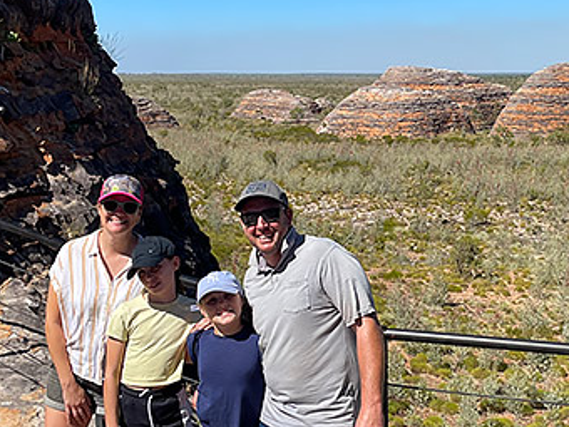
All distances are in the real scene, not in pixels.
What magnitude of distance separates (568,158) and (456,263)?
14653 millimetres

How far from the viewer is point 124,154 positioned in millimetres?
8999

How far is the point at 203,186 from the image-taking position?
21.9 metres

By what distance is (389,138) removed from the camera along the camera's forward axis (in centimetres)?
3682

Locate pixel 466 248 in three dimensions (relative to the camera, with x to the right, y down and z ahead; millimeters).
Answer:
(3258, 630, 13902)

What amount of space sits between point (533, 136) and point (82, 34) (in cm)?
3149

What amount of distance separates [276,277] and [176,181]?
7292mm

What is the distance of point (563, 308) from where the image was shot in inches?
419

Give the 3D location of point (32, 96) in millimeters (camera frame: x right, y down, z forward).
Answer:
(-2421, -1132, 8020)

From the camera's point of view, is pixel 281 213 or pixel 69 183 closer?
pixel 281 213

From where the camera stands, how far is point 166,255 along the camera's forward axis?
118 inches

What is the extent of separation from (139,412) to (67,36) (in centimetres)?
674

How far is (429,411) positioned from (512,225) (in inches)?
406

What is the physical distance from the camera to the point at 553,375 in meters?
8.31

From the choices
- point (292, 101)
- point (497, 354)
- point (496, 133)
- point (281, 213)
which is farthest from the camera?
point (292, 101)

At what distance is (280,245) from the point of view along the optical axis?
2.78 metres

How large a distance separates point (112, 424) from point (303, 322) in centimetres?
95

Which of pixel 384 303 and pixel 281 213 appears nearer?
pixel 281 213

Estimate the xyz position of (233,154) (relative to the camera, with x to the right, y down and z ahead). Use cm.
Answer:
(-168, -196, 2690)

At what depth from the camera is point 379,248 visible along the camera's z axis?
1523cm

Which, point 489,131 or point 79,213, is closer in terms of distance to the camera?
point 79,213

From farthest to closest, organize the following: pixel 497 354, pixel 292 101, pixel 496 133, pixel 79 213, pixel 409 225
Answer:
1. pixel 292 101
2. pixel 496 133
3. pixel 409 225
4. pixel 497 354
5. pixel 79 213

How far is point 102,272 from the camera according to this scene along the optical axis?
3.27 metres
